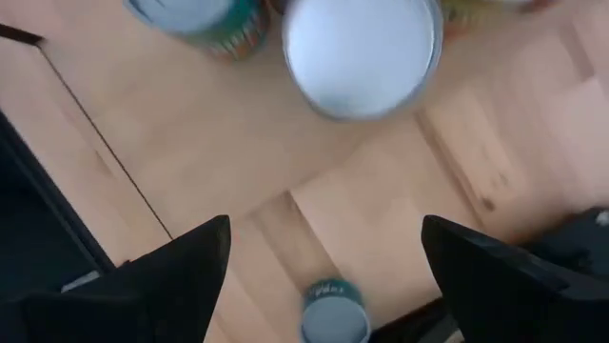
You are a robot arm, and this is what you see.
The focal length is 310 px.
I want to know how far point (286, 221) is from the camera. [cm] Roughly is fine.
29 cm.
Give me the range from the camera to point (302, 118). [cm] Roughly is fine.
23 cm.
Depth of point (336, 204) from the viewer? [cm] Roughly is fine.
29 cm.
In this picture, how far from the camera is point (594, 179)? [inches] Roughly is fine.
11 in.
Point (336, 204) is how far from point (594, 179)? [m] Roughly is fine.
0.23 m.
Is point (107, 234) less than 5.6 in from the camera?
Nope.
